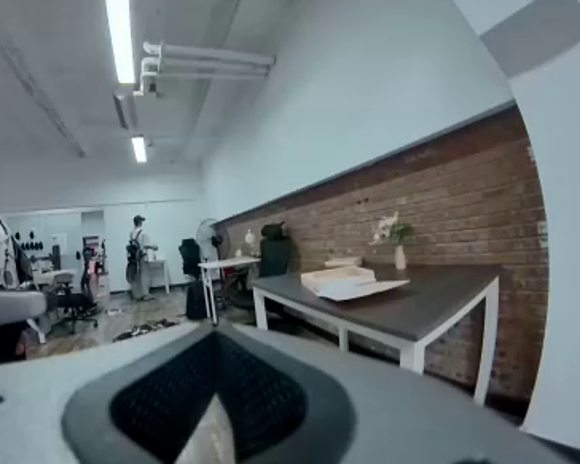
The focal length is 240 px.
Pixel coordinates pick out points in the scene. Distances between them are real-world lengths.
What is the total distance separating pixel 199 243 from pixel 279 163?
139.50 inches

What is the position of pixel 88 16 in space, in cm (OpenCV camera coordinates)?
(-186.3, -217.8, 130.2)

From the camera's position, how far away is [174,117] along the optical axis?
347.5cm

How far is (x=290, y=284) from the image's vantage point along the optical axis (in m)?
1.499

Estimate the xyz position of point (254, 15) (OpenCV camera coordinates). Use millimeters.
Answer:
(-227, -2102, 1829)

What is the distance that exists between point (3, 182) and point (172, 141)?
4433mm

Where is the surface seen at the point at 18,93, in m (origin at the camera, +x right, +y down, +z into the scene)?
(-3.764, -2.002, 1.713)

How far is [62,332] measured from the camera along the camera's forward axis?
2139mm

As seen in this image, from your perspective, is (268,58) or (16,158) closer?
(268,58)

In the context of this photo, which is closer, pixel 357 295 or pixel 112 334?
pixel 357 295

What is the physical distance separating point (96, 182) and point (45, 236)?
191.3cm

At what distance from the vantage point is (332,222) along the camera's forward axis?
2.124m

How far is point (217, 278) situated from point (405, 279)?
3.985 metres

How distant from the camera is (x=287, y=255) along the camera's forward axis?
8.145ft

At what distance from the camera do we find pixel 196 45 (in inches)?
85.30

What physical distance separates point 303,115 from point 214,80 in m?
1.603

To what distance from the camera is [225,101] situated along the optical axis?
10.687 feet

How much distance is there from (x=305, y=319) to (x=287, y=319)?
29.0 cm

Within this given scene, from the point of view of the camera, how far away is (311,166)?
2033mm

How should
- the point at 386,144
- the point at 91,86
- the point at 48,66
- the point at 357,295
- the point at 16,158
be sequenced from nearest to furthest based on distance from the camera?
1. the point at 357,295
2. the point at 386,144
3. the point at 48,66
4. the point at 91,86
5. the point at 16,158

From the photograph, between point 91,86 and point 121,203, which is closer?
point 91,86

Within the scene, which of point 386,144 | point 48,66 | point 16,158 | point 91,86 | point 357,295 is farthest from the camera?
point 16,158

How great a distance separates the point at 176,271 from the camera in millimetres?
5060
